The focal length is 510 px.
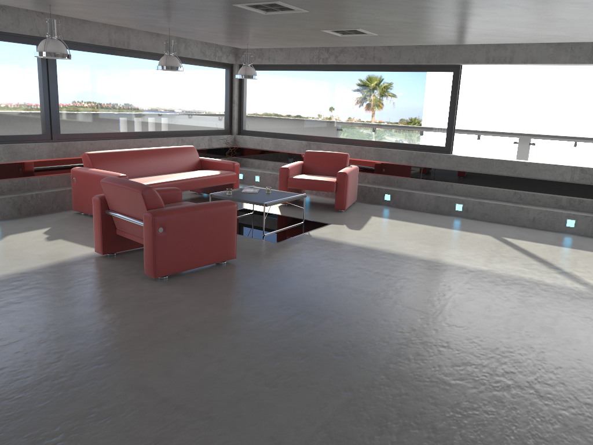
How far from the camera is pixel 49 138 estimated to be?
7718 millimetres

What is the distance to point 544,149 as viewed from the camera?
1023cm

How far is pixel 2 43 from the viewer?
22.9ft

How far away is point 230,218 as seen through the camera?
5366 millimetres

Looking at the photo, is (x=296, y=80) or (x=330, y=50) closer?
(x=330, y=50)

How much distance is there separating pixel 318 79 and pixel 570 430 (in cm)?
836

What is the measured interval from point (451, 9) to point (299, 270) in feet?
9.71

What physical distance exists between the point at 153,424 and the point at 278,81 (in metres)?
8.84

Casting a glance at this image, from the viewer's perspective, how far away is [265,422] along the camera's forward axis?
110 inches

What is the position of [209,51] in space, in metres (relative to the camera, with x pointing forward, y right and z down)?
(10.16, -1.72, -3.38)

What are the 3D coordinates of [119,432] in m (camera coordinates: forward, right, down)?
(2.66, -0.92, 1.09)

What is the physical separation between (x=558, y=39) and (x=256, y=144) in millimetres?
6146

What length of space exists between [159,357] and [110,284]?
155 cm

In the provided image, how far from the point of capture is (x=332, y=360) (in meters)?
3.52

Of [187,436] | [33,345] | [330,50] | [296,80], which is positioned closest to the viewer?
[187,436]

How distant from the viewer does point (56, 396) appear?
9.68 ft

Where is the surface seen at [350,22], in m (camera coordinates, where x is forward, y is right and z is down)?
(5.92, 0.62, -2.30)

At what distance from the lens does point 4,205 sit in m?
6.89

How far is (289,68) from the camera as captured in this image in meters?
10.4

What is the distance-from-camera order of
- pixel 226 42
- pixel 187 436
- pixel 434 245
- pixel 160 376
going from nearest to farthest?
pixel 187 436
pixel 160 376
pixel 434 245
pixel 226 42

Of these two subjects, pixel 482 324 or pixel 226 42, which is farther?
pixel 226 42

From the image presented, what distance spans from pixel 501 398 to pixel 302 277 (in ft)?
7.93

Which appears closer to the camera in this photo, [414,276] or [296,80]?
[414,276]
